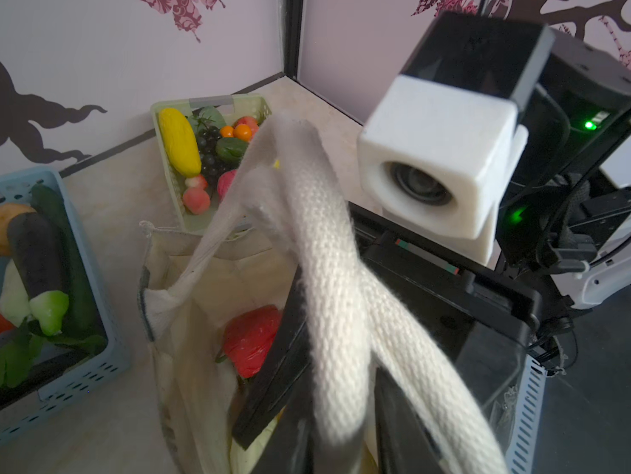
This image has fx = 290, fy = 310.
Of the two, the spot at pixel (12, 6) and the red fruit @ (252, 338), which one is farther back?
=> spot at pixel (12, 6)
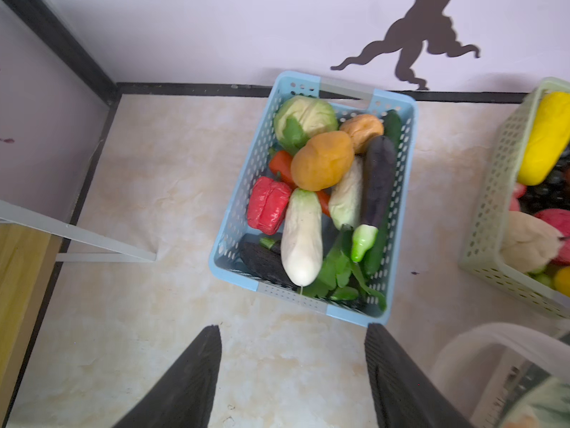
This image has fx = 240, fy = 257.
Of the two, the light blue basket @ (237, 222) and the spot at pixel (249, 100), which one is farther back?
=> spot at pixel (249, 100)
